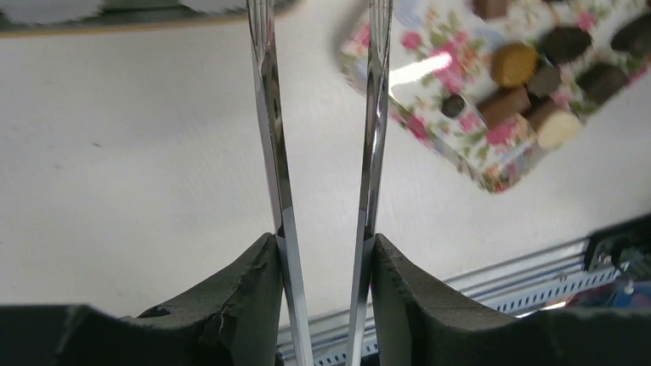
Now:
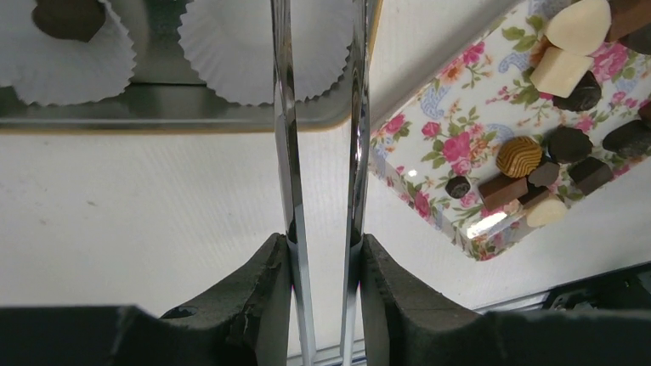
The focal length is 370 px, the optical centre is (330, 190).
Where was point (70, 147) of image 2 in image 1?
[70, 86]
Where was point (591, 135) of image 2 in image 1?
[594, 35]
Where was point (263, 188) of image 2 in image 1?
[253, 120]
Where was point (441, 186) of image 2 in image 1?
[436, 108]
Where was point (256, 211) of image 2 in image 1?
[250, 147]
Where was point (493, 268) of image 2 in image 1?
[514, 206]
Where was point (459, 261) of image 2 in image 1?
[472, 197]
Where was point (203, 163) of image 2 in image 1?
[191, 95]
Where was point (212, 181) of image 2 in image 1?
[202, 115]
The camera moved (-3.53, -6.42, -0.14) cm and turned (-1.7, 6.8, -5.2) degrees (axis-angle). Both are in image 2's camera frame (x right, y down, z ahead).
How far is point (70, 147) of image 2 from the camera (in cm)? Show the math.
Same point in image 1: (70, 86)
Lens distortion: small
With the camera's turn undone = (70, 86) rotated by (1.7, -6.8, 5.2) degrees = (8, 35)
Parallax in y = 35 - 147 = -112 px
Pixels from centre = 35 - 190 = -155 px
Depth = (focal length * move down - pixels from centre * move ahead) / parallax = (370 * (-6.42) - (-155) * (-0.14)) / (-112) = (-2375.4 - 21.7) / (-112) = -2397.1 / (-112) = 21.4 cm
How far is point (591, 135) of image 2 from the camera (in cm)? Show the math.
Same point in image 1: (594, 35)
Lens distortion: small
With the camera's turn undone = (594, 35) rotated by (1.7, -6.8, 5.2) degrees = (547, 55)
Parallax in y = 55 - 135 = -80 px
Pixels from centre = 55 - 190 = -135 px
Depth = (focal length * move down - pixels from centre * move ahead) / parallax = (370 * (-6.42) - (-135) * (-0.14)) / (-80) = (-2375.4 - 18.9) / (-80) = -2394.3 / (-80) = 29.9 cm
